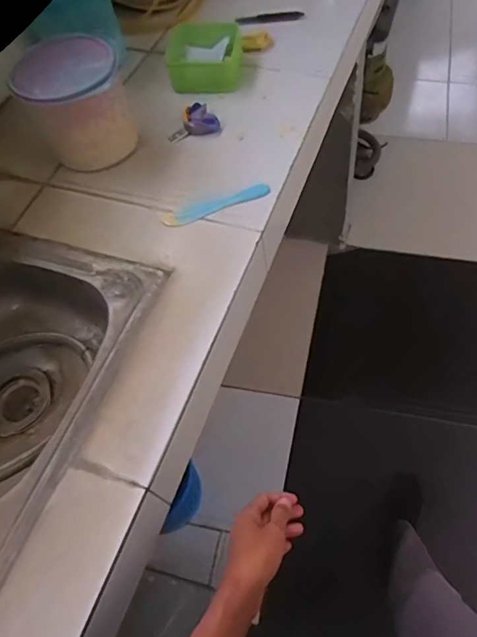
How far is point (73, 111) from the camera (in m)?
0.74
